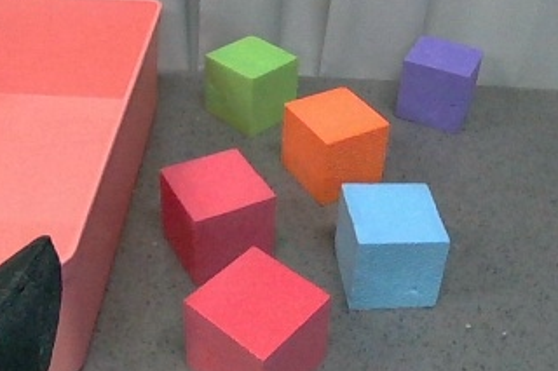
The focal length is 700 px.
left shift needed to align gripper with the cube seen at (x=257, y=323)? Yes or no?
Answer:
Yes.
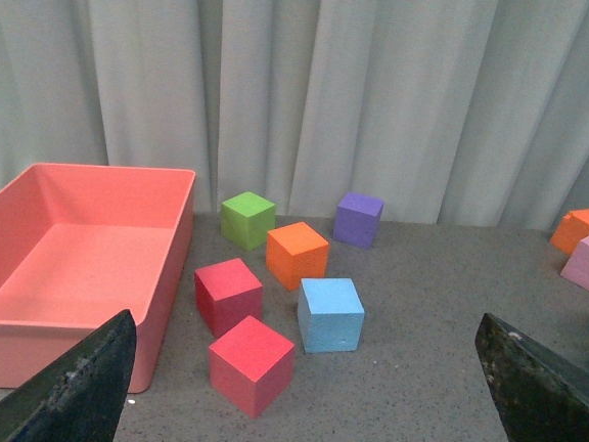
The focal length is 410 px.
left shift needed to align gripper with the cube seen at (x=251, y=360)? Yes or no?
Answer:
Yes.
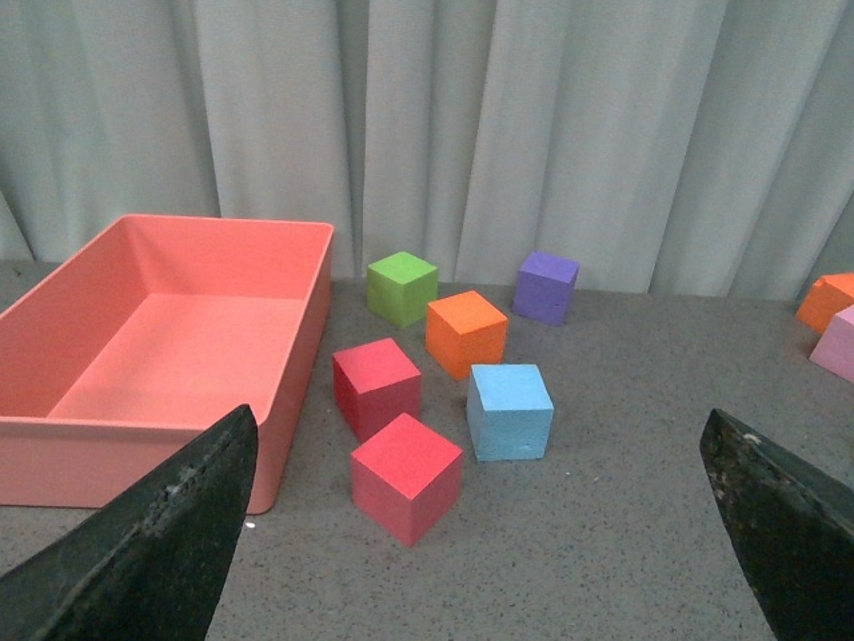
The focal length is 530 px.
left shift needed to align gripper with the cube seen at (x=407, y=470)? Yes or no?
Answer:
Yes.
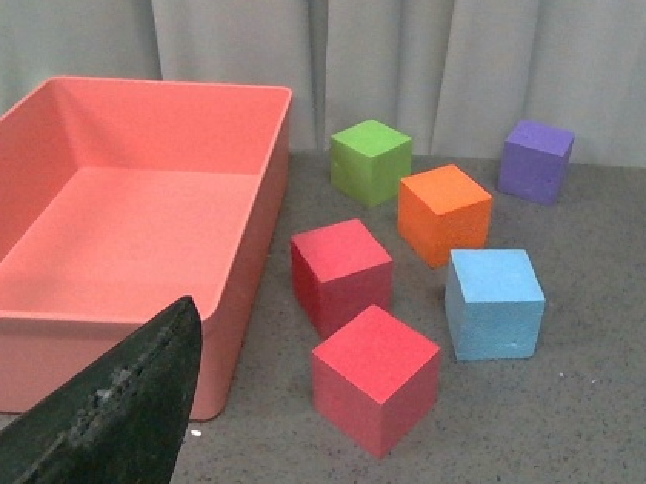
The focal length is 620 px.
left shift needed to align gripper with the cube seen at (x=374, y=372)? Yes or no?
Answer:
Yes.
